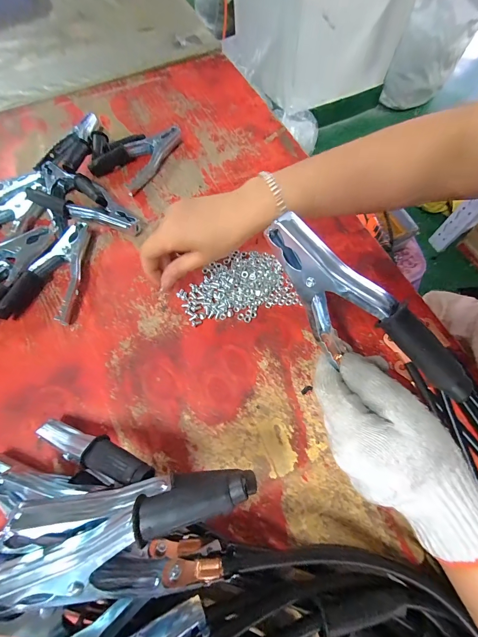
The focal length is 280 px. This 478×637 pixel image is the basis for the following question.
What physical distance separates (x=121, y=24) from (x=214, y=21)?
2009mm

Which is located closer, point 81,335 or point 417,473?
point 417,473

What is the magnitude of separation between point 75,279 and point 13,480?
0.685ft

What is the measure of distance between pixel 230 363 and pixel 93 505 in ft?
0.56

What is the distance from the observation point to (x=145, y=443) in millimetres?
274

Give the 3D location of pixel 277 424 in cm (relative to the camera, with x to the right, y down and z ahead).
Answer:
(3.8, 10.6, 27.8)

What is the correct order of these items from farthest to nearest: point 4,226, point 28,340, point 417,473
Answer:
point 4,226 > point 28,340 > point 417,473

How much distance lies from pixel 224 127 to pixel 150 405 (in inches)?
17.68

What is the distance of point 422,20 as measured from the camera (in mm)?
1401

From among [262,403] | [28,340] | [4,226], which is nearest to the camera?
[262,403]

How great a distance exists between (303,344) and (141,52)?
67.6 centimetres

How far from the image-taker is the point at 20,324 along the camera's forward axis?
32.6 cm

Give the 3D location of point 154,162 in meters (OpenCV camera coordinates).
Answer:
(-0.124, -0.229, 0.408)

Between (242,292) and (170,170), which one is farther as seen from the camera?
(170,170)

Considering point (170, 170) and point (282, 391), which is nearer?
point (282, 391)

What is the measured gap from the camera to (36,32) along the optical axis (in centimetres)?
61.5

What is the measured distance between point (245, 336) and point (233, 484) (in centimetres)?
17.6

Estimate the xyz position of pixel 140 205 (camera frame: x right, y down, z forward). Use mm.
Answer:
(-141, -162, 399)

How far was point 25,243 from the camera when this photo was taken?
1.144 ft

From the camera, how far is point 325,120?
170.6 cm

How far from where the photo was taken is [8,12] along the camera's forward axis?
63.3 cm

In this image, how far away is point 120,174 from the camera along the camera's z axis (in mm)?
424

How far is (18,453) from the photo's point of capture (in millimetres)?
272
